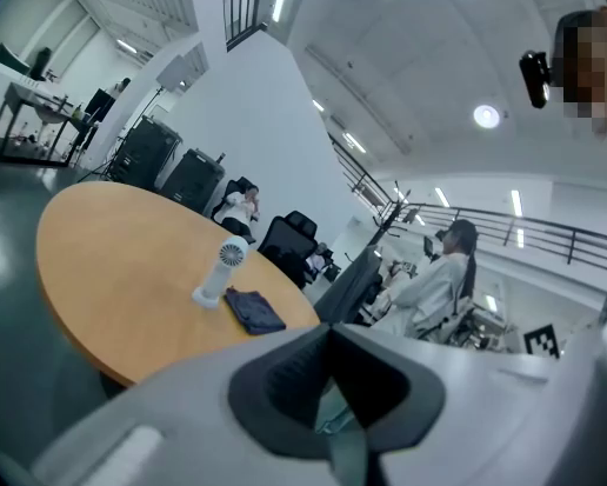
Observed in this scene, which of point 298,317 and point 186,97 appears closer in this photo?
point 298,317

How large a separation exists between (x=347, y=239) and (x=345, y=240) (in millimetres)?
81

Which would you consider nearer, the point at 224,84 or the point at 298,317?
the point at 298,317

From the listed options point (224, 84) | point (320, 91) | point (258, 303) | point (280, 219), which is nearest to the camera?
point (258, 303)

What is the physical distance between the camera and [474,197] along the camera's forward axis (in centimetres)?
372.5

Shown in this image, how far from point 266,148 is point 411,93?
4157 millimetres

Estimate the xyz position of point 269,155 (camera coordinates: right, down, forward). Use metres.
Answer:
(-0.559, -1.398, 2.670)

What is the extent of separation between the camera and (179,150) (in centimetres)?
218.5

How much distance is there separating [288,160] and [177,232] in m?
2.581

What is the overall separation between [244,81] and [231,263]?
330.7cm

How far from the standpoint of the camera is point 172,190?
1881mm

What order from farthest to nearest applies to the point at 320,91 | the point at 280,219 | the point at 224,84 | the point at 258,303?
the point at 320,91
the point at 224,84
the point at 280,219
the point at 258,303

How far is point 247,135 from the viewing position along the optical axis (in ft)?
8.135

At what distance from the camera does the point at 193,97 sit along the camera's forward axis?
81.46 inches

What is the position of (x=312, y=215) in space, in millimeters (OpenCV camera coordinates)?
(158, -494, 3184)

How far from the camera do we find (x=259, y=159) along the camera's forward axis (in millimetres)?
2641

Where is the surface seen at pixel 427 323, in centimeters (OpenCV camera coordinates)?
(53.1, 35.6, 62.5)

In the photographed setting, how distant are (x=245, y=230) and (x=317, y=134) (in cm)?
203.0

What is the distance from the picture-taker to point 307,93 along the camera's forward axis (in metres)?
2.499

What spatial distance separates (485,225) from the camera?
2692mm

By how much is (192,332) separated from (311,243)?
1441 mm

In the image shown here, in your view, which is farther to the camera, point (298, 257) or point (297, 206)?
point (297, 206)

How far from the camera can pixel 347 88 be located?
167.83 inches
